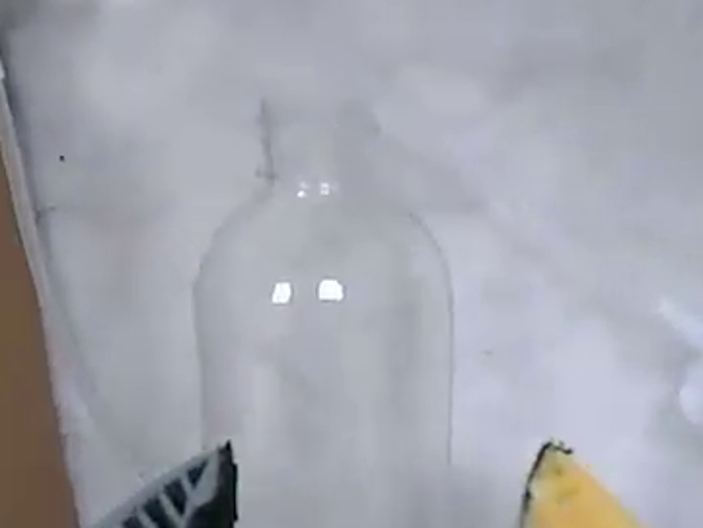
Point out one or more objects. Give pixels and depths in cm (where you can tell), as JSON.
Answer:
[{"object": "topless clear bottle", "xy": [326, 324]}, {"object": "white worktop", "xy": [696, 110], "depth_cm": 15.2}]

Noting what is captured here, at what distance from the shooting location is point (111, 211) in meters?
0.17

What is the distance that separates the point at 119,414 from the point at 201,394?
0.062 feet

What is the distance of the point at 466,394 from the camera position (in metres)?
0.17

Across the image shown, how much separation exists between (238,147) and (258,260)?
0.02 metres

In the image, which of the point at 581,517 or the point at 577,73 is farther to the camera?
the point at 577,73

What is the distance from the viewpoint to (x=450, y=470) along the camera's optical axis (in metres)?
0.17

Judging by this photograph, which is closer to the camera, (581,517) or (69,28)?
(581,517)

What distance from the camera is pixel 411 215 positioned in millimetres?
162

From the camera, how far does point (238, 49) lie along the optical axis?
0.16 meters

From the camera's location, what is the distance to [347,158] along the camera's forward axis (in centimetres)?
16.2

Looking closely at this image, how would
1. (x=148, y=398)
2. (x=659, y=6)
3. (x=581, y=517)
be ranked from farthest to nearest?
(x=148, y=398), (x=659, y=6), (x=581, y=517)

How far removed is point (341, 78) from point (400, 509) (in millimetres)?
85

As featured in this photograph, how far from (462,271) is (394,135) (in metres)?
0.03

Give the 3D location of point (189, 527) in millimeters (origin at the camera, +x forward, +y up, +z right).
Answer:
(106, -33, -20)

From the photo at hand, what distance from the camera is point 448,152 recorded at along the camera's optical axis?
0.523 feet

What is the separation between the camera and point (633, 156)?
155mm

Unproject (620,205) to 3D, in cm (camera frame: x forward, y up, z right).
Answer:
(15.6, 1.0, 4.6)
